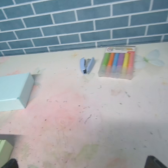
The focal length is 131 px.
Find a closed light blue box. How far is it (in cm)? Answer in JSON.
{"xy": [3, 92], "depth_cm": 38.4}
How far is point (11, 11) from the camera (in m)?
0.509
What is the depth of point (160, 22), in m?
0.467
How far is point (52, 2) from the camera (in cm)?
46.7
